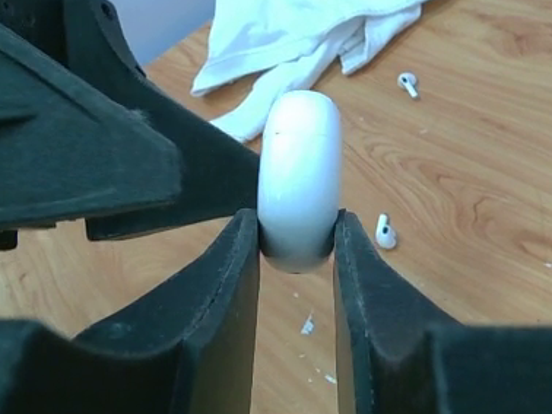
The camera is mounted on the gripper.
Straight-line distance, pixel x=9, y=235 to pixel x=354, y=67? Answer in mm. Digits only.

413

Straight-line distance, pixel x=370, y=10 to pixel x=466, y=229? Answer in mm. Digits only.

270

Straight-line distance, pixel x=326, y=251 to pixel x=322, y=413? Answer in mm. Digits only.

227

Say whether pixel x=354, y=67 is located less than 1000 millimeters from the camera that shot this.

Yes.

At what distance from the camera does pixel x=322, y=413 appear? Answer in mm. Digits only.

340

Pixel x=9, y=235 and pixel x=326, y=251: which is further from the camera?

pixel x=9, y=235

